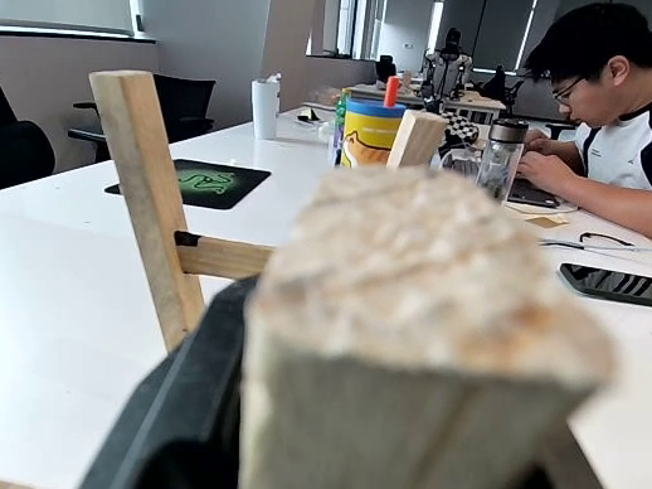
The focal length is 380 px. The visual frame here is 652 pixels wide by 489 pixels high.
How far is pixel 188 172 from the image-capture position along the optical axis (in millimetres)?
853

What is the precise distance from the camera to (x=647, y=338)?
42.9 cm

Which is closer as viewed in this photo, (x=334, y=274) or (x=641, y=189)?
(x=334, y=274)

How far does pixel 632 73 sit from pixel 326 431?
3.481 ft

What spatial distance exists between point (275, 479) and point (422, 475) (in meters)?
0.02

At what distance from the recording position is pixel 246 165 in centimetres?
94.2

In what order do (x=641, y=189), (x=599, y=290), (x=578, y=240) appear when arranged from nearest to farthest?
(x=599, y=290) → (x=578, y=240) → (x=641, y=189)

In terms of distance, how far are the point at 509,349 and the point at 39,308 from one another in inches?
18.28

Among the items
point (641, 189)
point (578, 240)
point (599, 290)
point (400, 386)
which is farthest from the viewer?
point (641, 189)

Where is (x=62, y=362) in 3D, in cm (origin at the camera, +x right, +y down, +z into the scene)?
(-22.6, 10.1, 32.5)

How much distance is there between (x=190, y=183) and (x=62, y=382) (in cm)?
53.8

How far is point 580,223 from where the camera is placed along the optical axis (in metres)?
0.76

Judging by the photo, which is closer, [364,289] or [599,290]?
[364,289]

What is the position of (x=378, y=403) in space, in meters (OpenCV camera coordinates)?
(0.008, 0.024, 0.055)

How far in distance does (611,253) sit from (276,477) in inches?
29.91

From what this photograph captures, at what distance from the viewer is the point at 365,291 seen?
0.199 feet

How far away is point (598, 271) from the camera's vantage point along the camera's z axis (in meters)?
0.56

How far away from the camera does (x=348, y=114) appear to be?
0.52 metres

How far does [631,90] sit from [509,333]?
1.04 m

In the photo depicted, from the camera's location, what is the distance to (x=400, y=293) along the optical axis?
61mm

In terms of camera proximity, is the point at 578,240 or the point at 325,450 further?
the point at 578,240

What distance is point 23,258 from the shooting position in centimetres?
47.0

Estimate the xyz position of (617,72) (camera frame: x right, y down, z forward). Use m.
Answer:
(0.612, -0.360, 0.815)
